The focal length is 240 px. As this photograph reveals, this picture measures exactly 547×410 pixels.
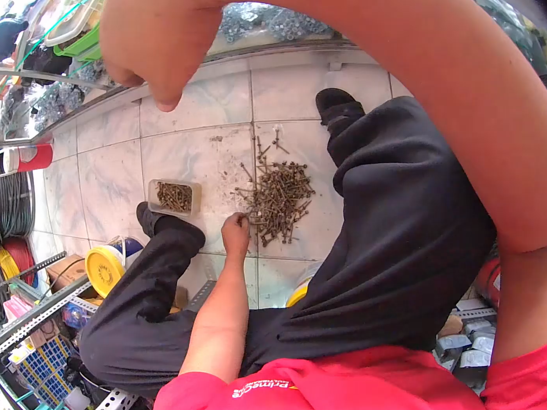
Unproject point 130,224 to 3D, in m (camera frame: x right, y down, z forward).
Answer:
(-0.538, 0.069, 0.789)

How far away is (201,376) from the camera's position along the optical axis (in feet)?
0.76

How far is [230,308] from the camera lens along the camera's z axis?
1.259 ft

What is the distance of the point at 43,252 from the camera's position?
0.98 metres

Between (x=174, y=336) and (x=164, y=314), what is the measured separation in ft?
0.27

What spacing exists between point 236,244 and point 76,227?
899 millimetres

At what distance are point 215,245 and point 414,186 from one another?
2.213ft

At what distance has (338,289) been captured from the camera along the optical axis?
0.25m

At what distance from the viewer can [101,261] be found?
645 mm

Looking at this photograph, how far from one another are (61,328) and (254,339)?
2.413 ft

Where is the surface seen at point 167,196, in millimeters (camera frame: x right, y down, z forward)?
(-328, -30, 697)

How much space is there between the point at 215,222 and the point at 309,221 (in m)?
0.28

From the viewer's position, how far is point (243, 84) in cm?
63.3

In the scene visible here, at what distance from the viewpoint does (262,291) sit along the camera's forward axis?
29.45 inches

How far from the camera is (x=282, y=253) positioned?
0.71m

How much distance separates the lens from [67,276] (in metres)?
0.69

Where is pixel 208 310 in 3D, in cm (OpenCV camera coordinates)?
(-10.8, 18.0, 37.2)

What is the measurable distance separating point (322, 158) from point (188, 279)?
0.63 m
